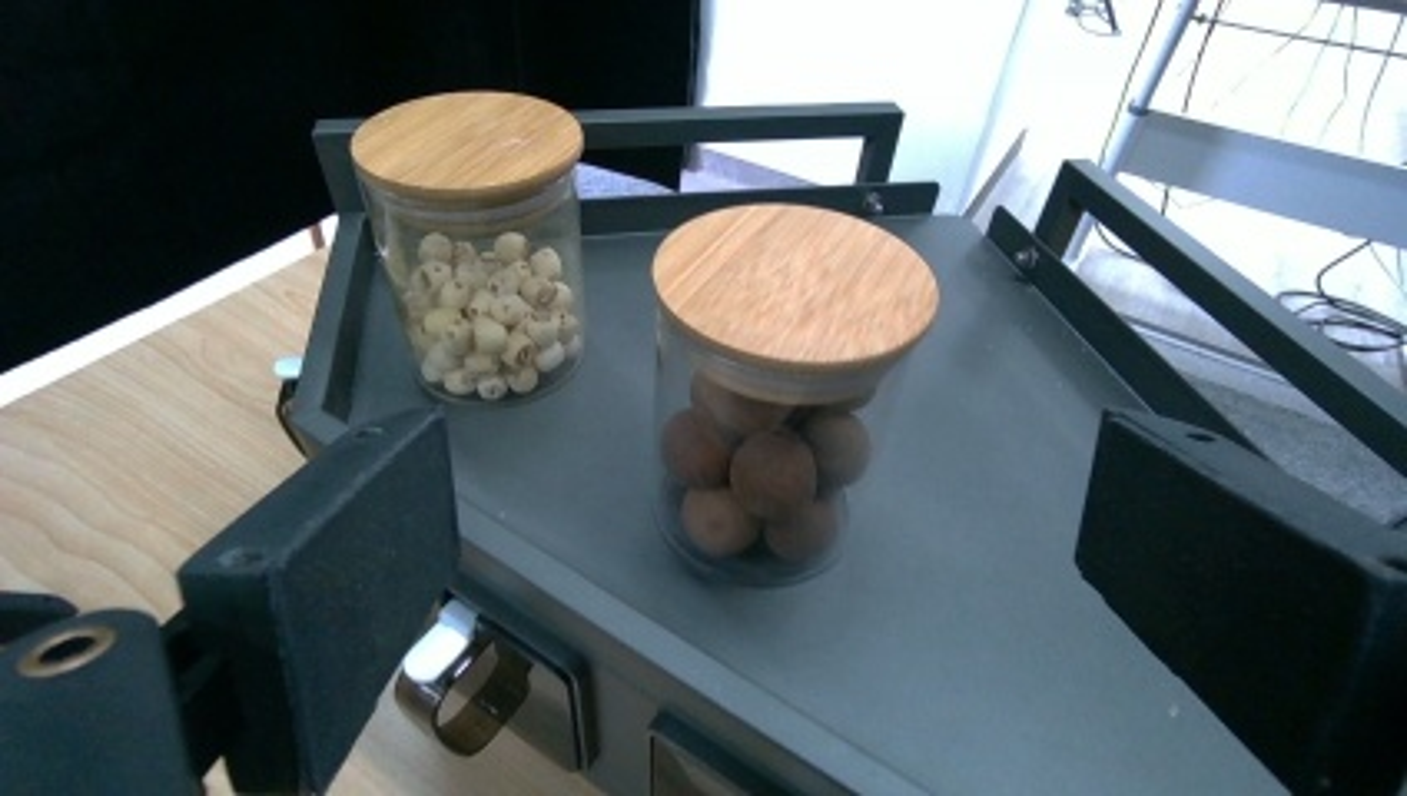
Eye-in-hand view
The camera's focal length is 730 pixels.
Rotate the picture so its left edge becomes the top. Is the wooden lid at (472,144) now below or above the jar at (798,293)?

above

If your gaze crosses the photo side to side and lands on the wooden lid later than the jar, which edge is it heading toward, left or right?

left

